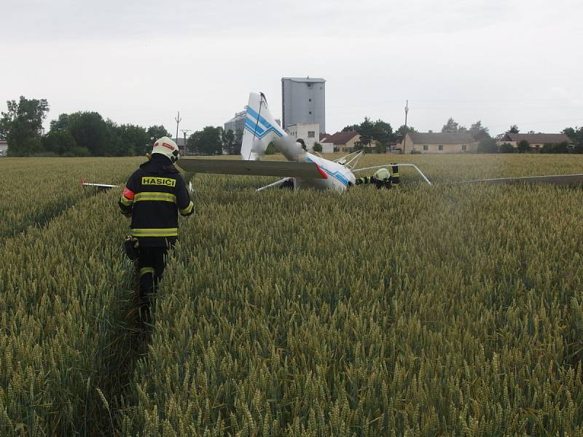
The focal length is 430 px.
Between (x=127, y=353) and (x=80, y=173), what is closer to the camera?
(x=127, y=353)

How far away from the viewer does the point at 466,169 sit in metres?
16.1

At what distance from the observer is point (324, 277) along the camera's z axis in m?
3.05

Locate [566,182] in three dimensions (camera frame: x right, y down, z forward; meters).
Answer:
(6.07, -0.80, 9.46)

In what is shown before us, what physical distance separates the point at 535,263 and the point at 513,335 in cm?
147

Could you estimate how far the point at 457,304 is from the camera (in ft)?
8.40

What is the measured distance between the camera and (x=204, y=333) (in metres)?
2.24

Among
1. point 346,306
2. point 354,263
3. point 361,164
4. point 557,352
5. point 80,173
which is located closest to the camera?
point 557,352

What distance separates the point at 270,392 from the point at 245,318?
0.72m

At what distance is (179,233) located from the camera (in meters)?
4.78

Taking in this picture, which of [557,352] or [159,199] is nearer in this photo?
[557,352]

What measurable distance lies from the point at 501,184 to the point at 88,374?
9.43 m

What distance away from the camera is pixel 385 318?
91.7 inches

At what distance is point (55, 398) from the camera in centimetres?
190

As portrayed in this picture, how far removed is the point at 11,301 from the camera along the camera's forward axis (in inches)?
111

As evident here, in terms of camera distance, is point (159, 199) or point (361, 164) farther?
point (361, 164)

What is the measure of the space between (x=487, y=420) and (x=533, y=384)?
341 millimetres

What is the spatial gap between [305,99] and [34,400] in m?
54.3

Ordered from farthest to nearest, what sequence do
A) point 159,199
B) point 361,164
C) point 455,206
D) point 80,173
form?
1. point 361,164
2. point 80,173
3. point 455,206
4. point 159,199

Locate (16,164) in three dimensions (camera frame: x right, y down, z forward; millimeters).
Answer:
(-18645, -3680, 29078)

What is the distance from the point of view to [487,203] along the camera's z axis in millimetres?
6770

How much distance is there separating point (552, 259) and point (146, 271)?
3512 millimetres

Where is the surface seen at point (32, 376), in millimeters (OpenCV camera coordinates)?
(-1116, 680, 1849)
